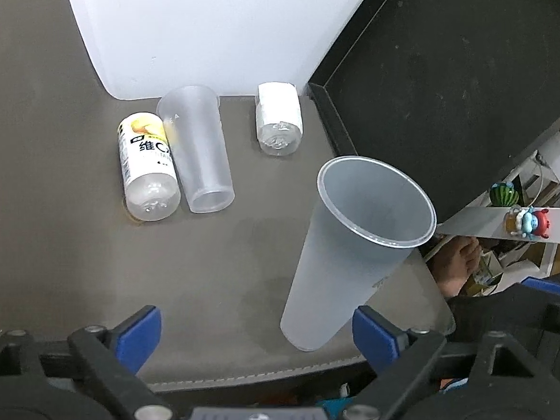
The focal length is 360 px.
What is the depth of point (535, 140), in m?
0.220
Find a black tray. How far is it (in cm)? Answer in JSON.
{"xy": [475, 47], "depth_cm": 26.5}
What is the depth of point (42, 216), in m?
0.268
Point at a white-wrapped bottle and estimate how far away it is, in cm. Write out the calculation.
Location: (151, 189)
Edge pixels: (121, 171), (172, 162)
Size in the image = sqrt((172 - 121)**2 + (171 - 162)**2) = 52 px
True size ~ 5.8 cm
Depth = focal length * true size / size in the image = 360 * 5.8 / 52 = 40.2 cm
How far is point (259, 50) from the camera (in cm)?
47.6
